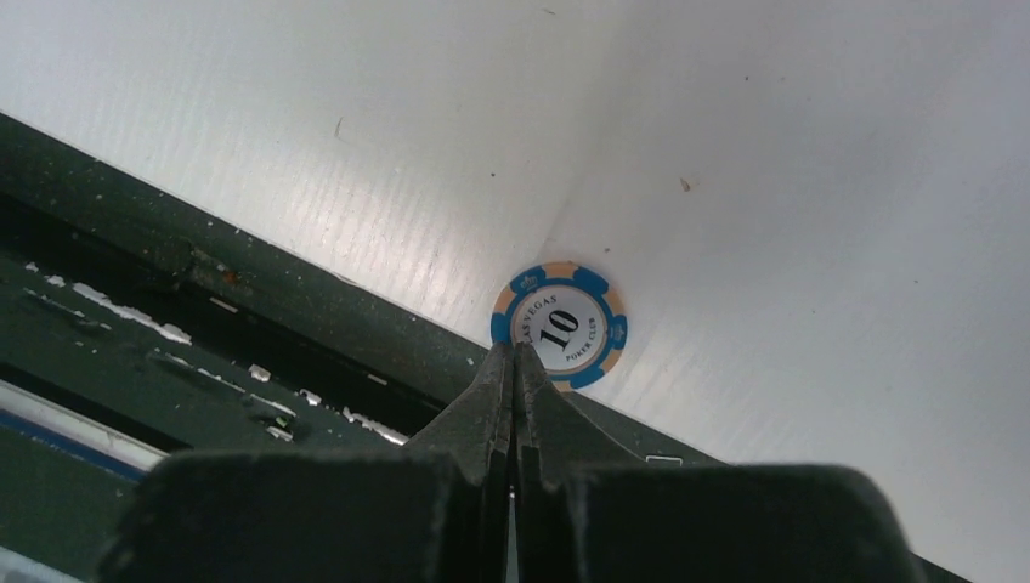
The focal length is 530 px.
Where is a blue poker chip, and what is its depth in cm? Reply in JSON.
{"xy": [559, 312], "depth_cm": 15.5}
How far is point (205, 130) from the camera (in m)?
0.146
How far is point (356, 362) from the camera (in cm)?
17.6
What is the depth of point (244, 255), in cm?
17.3
